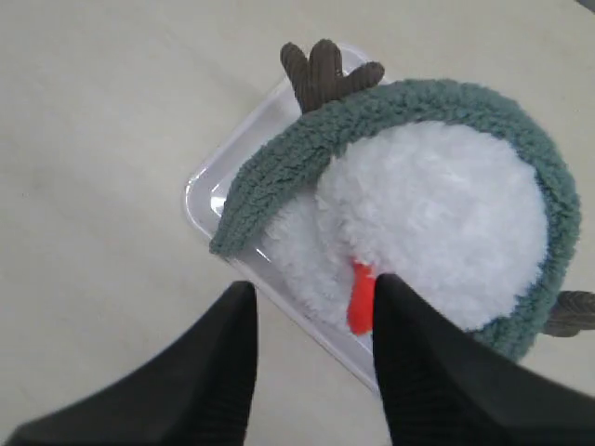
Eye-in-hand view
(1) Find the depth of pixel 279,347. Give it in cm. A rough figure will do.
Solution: 34 centimetres.
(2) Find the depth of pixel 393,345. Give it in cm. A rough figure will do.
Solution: 10 centimetres.
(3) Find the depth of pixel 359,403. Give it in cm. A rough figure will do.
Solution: 34 centimetres.
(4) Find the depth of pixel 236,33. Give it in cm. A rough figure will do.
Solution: 38 centimetres.
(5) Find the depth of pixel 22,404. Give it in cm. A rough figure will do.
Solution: 33 centimetres.
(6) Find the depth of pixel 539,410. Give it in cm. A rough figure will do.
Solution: 6 centimetres.
